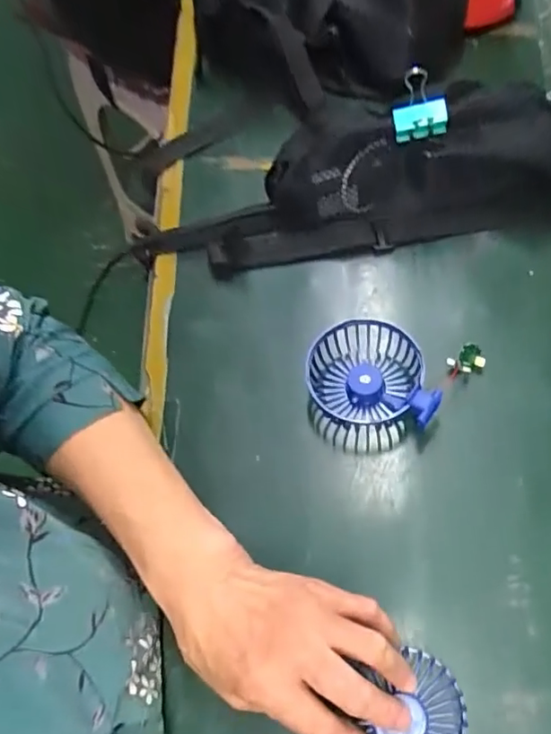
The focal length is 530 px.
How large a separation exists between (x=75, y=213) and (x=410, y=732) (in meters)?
1.50

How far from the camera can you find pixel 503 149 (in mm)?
472

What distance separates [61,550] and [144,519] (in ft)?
0.17

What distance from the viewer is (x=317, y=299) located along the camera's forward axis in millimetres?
489

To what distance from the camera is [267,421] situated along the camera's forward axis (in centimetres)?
43.3

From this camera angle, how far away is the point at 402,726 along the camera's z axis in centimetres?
26.1

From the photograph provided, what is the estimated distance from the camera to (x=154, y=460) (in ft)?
1.19

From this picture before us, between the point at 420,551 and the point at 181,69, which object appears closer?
the point at 420,551

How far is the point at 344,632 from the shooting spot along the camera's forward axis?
0.876 feet

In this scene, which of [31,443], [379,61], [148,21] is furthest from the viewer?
[148,21]

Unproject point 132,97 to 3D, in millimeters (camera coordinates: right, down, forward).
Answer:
(-211, -421, 1077)

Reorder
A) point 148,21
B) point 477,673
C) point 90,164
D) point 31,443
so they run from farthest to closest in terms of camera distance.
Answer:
point 90,164
point 148,21
point 31,443
point 477,673

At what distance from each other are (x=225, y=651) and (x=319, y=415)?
7.90 inches

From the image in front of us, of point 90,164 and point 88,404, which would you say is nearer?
point 88,404

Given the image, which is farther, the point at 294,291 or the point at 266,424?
the point at 294,291

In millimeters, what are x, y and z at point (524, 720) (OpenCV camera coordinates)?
(161, 231, 279)

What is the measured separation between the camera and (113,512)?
1.100 feet

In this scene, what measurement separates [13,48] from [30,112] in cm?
12.0

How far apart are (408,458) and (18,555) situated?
25.9 cm

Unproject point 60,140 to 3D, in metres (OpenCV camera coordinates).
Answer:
(-0.431, -0.453, 1.418)

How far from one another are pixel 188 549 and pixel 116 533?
4.3cm

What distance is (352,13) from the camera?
57.7cm

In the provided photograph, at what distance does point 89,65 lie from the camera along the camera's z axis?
112.4 centimetres
